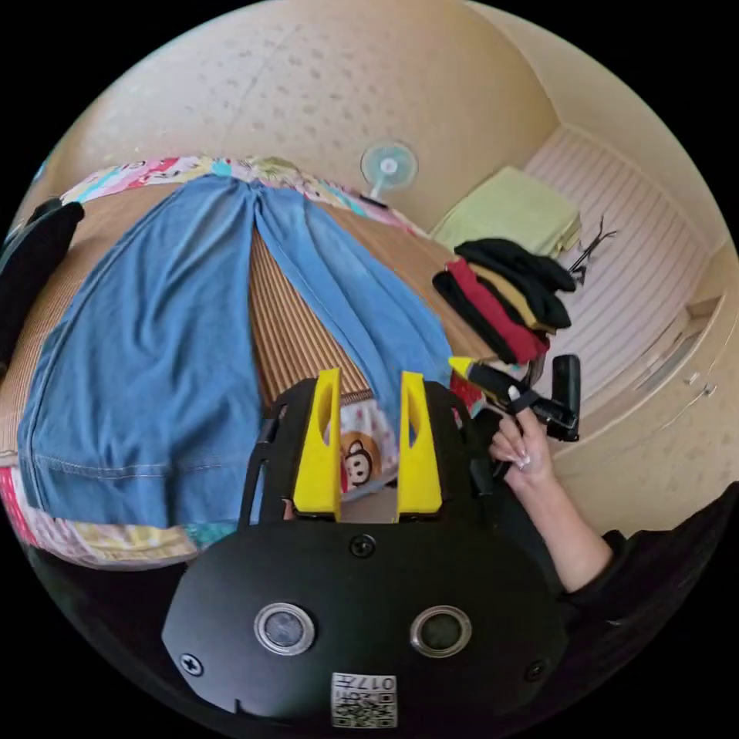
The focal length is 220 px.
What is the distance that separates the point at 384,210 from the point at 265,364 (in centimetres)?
136.8

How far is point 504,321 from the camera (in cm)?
49.4

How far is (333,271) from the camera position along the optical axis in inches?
14.63

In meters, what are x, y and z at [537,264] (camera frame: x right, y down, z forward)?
(0.425, -0.270, 0.419)

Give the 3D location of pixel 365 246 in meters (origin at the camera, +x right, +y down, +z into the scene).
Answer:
(-0.012, -0.341, 0.552)

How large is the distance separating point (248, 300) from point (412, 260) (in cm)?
58.9

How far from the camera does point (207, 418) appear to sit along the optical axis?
13.4 centimetres

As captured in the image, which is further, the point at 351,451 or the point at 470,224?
the point at 470,224

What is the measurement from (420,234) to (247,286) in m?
1.151

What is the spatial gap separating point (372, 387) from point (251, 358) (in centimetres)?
12.5

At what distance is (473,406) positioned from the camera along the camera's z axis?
344mm

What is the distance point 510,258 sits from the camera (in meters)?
0.449

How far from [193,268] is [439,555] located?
0.366m

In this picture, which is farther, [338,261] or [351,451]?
[338,261]

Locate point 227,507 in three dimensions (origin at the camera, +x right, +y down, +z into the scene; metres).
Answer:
(-0.103, 0.098, 0.117)

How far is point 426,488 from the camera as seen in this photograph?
0.065m

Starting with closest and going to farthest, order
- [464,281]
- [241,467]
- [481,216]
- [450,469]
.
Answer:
[450,469]
[241,467]
[464,281]
[481,216]

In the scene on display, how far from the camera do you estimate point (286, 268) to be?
1.034ft

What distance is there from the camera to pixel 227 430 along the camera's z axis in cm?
13.9

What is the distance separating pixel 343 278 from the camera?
369mm

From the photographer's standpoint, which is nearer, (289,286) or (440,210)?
(289,286)

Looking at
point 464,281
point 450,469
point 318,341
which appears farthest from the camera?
point 464,281

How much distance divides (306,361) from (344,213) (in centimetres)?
79.3
